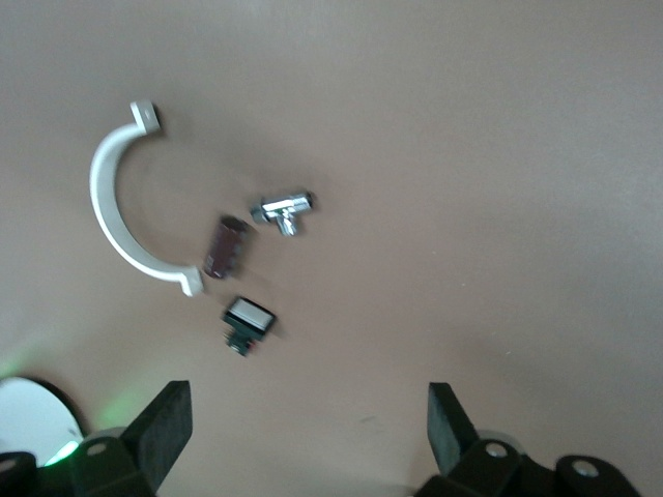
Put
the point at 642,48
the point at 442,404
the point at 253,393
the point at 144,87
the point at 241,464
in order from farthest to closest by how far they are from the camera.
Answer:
the point at 241,464 > the point at 253,393 > the point at 144,87 > the point at 642,48 > the point at 442,404

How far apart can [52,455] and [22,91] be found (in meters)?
0.459

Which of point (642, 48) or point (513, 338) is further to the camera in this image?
point (513, 338)

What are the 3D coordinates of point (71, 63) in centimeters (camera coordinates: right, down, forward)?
(-26.3, -19.0, 39.8)

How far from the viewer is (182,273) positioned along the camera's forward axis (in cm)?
42.6

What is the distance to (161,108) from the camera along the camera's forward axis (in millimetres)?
393

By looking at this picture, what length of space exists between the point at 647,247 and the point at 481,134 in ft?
0.561

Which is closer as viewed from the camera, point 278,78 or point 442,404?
point 442,404

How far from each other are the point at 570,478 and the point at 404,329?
12.67 inches

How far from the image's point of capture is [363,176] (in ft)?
1.215

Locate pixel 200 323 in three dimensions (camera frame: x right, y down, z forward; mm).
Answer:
(-157, 83, 470)

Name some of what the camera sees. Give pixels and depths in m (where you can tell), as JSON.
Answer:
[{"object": "white-capped button", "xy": [249, 323], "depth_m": 0.419}, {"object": "white half-ring clamp", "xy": [107, 199]}, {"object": "silver fitting", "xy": [283, 210], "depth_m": 0.378}]

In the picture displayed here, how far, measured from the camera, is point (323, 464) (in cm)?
49.9

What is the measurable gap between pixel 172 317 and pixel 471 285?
1.117 ft

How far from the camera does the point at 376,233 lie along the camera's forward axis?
38.5 centimetres

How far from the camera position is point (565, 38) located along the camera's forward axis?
30.1 cm

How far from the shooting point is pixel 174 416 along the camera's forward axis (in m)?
0.135

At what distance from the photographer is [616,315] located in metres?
0.360
